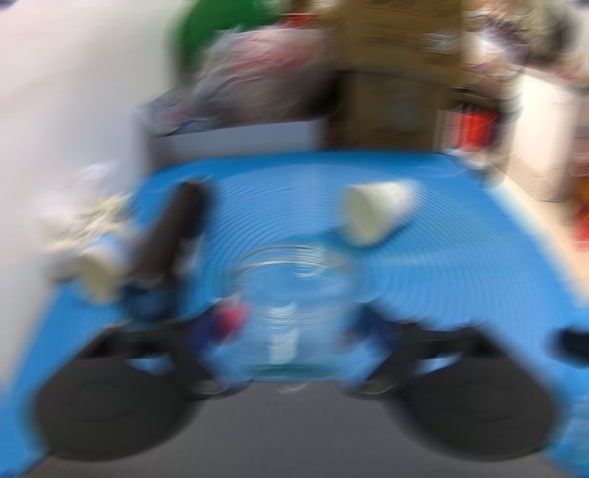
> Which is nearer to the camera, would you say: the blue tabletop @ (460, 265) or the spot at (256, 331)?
spot at (256, 331)
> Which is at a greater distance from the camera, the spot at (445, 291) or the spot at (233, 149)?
spot at (233, 149)
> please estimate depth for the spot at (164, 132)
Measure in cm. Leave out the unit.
59.5
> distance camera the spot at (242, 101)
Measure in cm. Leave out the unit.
54.2
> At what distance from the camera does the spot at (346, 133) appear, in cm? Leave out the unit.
66.3
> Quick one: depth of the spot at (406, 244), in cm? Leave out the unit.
30.3
